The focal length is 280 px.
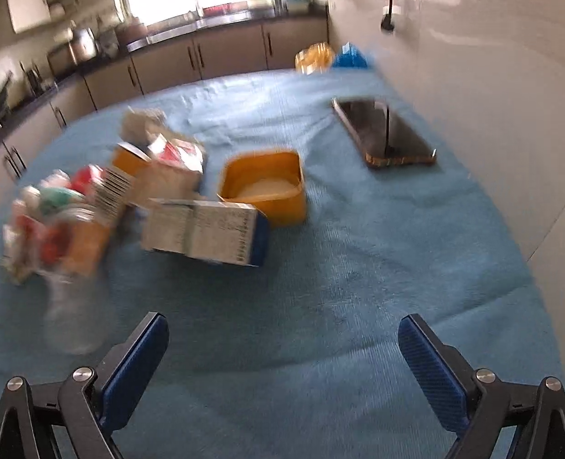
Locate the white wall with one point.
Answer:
(515, 79)

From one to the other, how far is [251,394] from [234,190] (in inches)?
6.56

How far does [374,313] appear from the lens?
0.521 ft

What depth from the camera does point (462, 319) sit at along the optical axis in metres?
0.14

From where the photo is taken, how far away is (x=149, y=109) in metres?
0.45

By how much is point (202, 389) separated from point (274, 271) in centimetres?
9.1

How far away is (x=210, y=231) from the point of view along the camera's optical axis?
0.551 feet

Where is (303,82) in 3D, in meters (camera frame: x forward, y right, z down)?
(0.449, 0.038, -0.263)

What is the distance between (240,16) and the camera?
1249mm

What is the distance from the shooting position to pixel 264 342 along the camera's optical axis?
0.15 meters

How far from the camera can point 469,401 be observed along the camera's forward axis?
52 mm

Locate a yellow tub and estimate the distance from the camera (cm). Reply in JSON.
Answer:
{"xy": [264, 186], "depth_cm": 24.9}

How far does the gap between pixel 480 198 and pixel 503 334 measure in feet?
0.46

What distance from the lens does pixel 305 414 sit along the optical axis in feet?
0.40

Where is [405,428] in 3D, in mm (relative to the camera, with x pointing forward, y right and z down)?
(108, 65, 104)

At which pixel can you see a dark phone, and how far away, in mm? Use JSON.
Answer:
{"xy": [383, 132], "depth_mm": 294}

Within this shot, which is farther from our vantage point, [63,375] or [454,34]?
[454,34]

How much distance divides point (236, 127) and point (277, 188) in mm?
148

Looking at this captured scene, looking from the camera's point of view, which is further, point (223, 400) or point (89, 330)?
point (89, 330)

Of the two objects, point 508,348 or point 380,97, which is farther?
point 380,97
